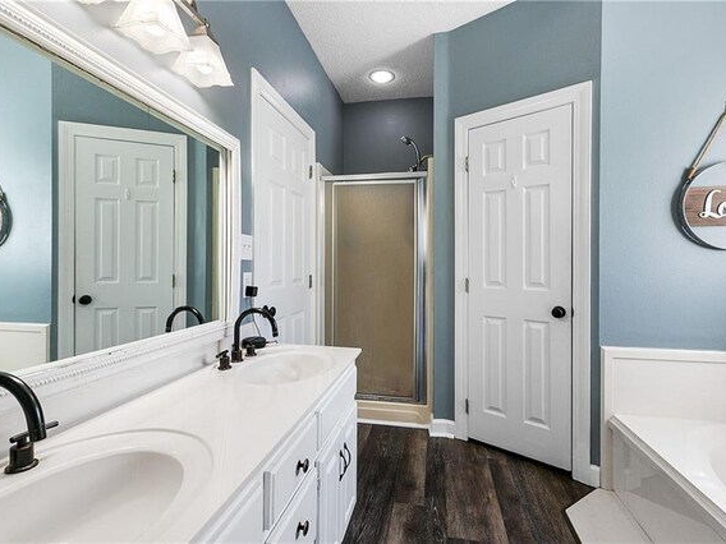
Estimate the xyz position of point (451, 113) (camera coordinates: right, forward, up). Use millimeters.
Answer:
(606, 2346, 1077)

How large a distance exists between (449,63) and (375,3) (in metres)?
0.60

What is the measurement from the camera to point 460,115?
7.59 ft

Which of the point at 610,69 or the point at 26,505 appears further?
the point at 610,69

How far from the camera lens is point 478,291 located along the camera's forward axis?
2.21m

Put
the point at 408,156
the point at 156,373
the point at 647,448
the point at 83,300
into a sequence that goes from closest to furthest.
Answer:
the point at 83,300, the point at 156,373, the point at 647,448, the point at 408,156

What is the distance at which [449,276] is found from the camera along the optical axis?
2.35m

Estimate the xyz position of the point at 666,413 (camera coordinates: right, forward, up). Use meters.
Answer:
(1.51, 1.68, -0.70)

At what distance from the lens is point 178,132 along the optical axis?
121 centimetres

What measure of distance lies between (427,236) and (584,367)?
126 cm

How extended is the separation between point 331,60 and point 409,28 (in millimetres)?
687

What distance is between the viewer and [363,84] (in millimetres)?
3168

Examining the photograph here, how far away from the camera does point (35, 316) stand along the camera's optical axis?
79 centimetres

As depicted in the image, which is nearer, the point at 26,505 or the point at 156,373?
the point at 26,505

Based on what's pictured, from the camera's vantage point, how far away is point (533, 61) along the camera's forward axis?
6.63ft

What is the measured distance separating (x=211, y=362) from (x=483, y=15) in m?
2.54

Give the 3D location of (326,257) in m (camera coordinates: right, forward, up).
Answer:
(-0.28, 2.78, 0.12)

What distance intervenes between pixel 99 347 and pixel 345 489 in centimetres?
104

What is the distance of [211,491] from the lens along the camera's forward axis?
58 centimetres

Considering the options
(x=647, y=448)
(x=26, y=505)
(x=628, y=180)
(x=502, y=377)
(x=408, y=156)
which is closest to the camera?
(x=26, y=505)

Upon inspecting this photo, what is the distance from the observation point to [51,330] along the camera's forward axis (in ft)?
2.66

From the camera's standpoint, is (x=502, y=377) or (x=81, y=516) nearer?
(x=81, y=516)

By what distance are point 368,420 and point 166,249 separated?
2.00m
